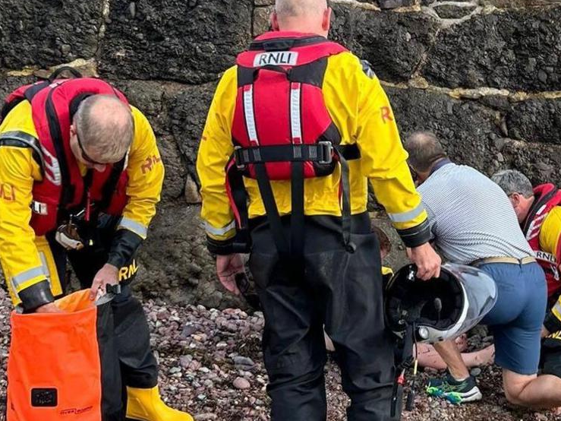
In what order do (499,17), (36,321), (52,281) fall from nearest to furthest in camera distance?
(36,321) → (52,281) → (499,17)

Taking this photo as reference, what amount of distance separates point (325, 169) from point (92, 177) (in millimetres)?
982

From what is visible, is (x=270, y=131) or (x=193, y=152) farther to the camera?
(x=193, y=152)

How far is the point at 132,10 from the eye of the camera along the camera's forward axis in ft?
18.1

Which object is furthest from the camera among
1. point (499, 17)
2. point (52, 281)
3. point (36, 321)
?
point (499, 17)

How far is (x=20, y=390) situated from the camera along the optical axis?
2.98 m

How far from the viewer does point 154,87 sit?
5.57 metres

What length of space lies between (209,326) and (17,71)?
6.92 ft

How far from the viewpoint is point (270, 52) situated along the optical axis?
309cm

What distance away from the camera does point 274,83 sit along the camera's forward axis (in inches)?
119

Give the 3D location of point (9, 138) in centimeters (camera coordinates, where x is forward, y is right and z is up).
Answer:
(321, -101, 27)

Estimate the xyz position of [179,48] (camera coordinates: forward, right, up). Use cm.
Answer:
(550, -65, 104)

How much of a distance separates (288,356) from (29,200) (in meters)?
1.15

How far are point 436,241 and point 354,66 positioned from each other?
55.2 inches

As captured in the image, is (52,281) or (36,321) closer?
(36,321)

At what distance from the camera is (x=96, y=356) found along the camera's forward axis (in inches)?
120

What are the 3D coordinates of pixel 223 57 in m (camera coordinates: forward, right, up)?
(5.47, -0.36, 0.97)

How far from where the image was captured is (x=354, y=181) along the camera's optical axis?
3.21 metres

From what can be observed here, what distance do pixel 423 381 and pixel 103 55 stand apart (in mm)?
2909

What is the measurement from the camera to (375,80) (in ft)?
10.2

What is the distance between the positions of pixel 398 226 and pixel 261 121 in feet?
2.06

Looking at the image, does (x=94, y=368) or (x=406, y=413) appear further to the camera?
(x=406, y=413)

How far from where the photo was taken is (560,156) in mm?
5358
